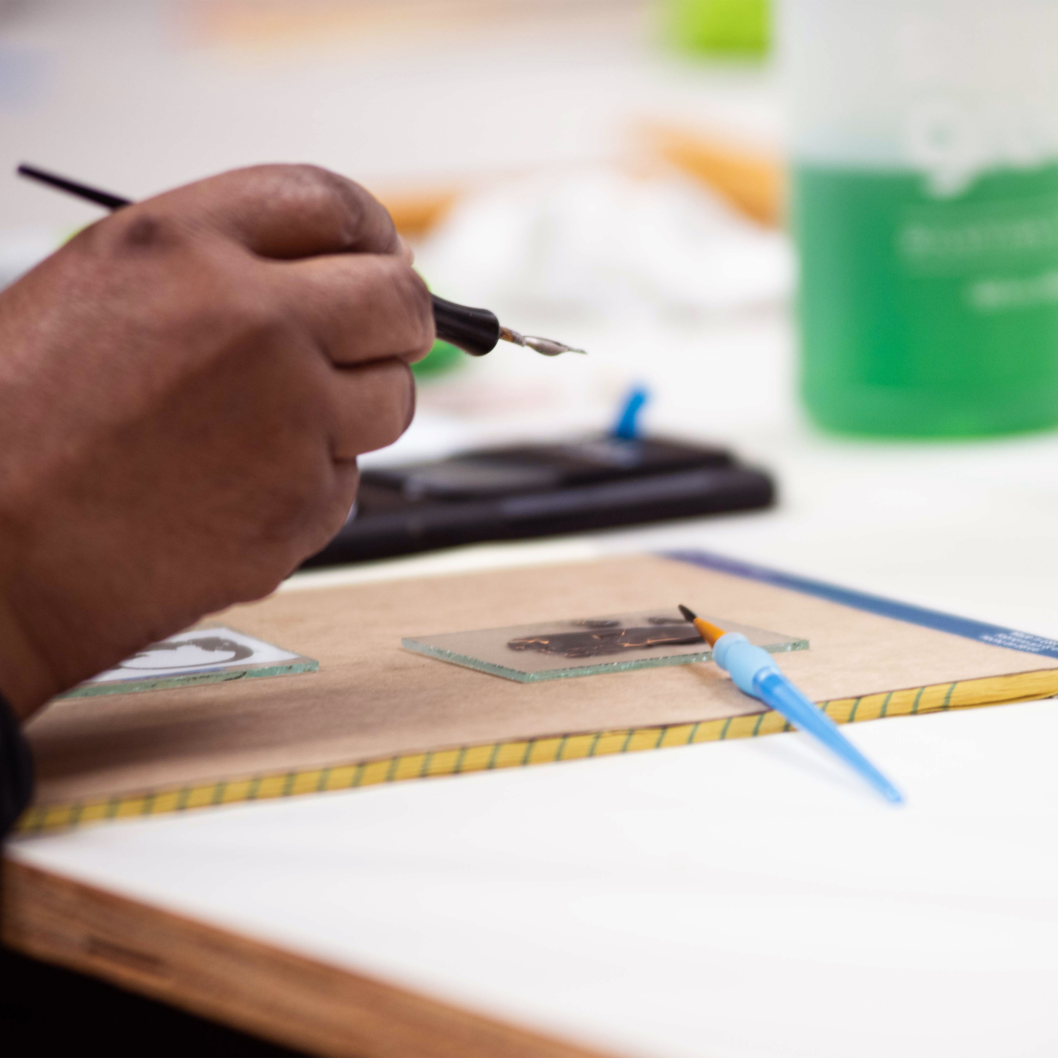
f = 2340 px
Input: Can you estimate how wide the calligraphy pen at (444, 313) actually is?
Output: ~1.0 cm
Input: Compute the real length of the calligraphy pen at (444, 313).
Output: ~15.5 cm
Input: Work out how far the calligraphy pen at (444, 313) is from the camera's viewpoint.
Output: ~61.1 cm
